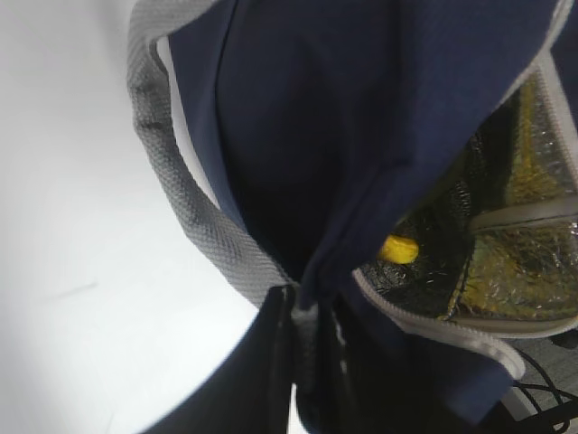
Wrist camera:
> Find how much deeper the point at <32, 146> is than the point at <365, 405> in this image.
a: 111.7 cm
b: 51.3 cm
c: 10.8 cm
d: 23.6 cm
d
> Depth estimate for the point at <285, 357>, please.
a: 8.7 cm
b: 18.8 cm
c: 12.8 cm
a
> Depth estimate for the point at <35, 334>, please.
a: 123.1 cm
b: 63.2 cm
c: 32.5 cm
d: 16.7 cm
c
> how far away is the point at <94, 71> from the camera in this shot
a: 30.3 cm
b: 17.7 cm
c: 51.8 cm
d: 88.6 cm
a
